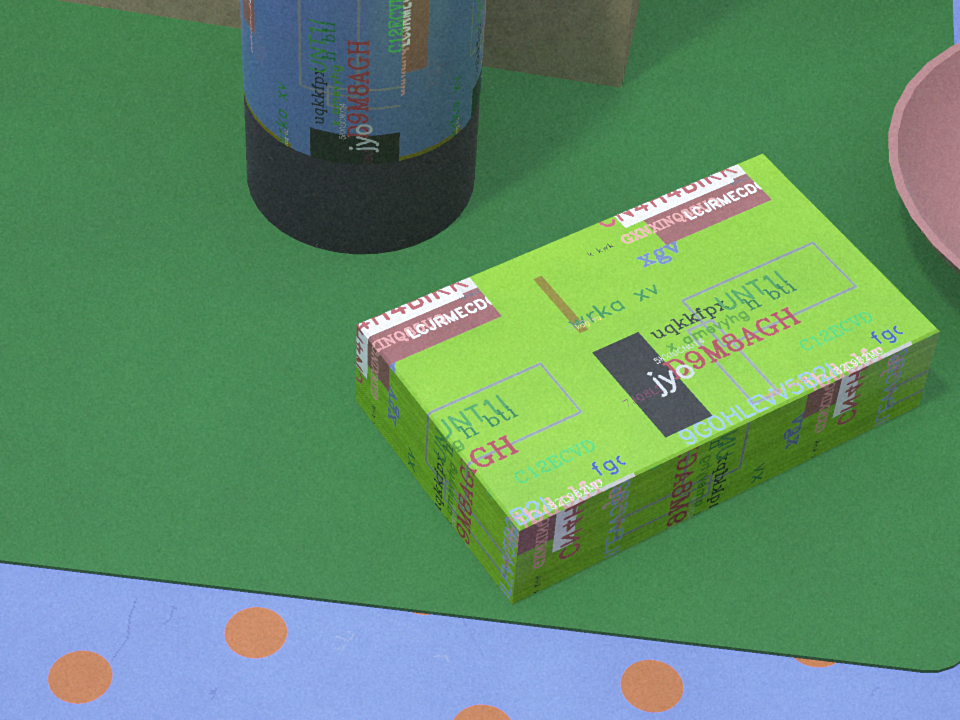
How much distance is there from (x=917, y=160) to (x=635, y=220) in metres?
0.11

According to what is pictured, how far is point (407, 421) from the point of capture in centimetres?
69.0

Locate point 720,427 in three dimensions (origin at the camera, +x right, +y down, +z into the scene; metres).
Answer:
(0.069, 0.019, 0.675)

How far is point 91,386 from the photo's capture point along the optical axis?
0.72 metres

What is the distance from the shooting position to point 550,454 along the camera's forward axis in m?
0.67

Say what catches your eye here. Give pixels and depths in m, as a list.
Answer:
- box (639, 372): 0.688 m

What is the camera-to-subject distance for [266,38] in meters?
0.71

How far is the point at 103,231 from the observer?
2.512 ft

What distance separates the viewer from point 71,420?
71.2 centimetres

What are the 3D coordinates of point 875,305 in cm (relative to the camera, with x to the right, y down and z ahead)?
(11.9, -1.6, 71.0)

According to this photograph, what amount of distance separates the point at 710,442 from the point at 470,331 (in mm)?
78

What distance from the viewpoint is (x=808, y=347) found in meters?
0.70

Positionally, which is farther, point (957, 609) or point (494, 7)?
point (494, 7)

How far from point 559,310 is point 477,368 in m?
0.03

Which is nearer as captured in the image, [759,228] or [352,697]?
[352,697]

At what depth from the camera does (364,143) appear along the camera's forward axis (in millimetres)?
728

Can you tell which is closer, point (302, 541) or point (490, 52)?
point (302, 541)
